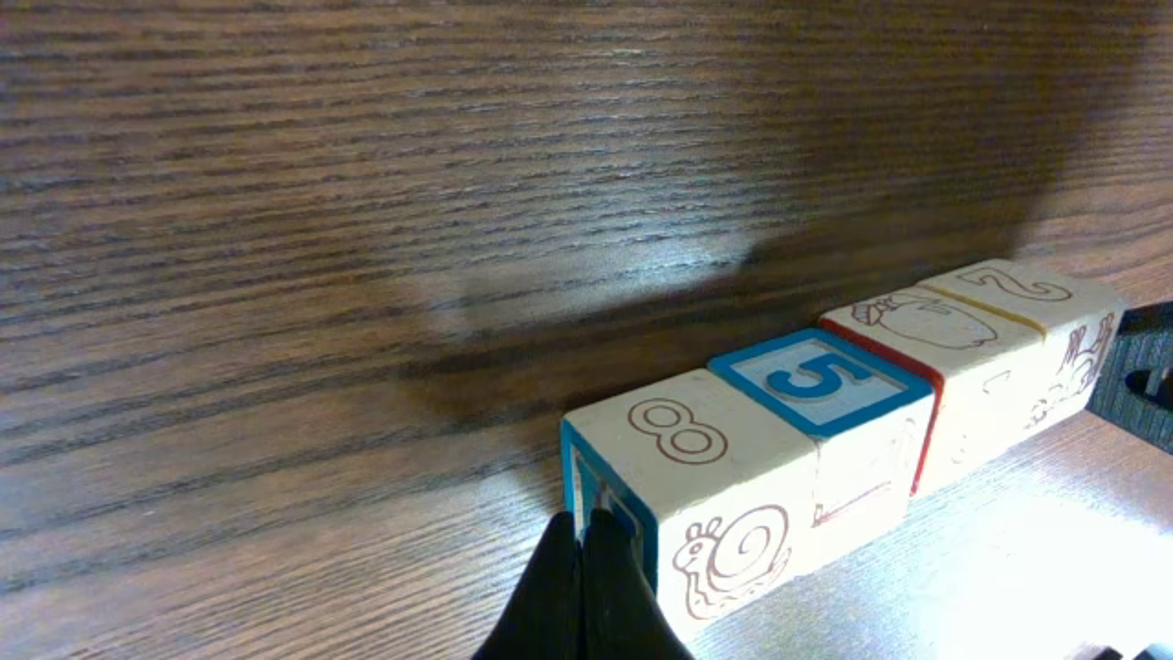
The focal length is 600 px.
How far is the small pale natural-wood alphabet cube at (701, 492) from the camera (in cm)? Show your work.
True size ≈ 4.2 cm
Edge pixels: (610, 398), (785, 579)
Size in the image = √((785 − 610)² + (579 − 398)²) = 252 px
Distance = focal length × true size ÷ size in the image = 600 × 4.2 ÷ 252 = 10.0 cm
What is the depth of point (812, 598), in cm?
17.7
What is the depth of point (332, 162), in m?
0.074
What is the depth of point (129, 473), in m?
0.076
